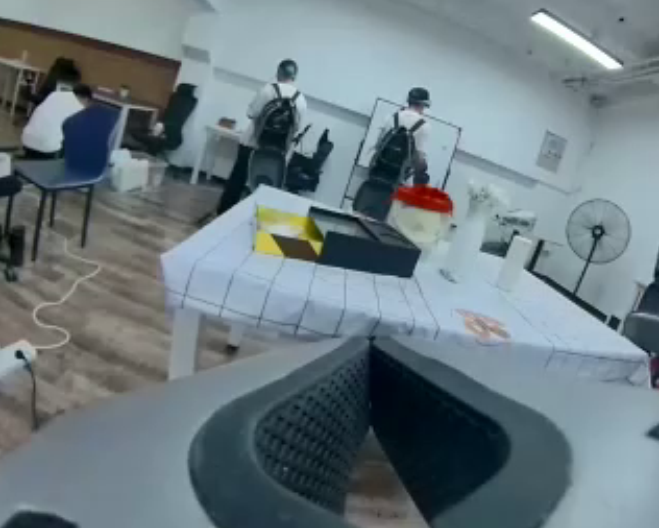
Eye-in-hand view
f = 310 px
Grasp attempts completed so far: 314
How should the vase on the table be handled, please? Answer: Gently grip its body, keeping it upright
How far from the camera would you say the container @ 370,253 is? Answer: 0.73 m
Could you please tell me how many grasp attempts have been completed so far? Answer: 314 grasp attempts
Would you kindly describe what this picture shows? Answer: A gripper faces a table with a checked white cloth holding an open box, a red-topped tub and a vase of flowers, while people stand and sit in the room behind it.
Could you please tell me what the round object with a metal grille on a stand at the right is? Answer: A standing fan
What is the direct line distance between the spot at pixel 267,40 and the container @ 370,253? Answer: 3.82 m
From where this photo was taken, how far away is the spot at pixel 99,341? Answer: 1.21 m
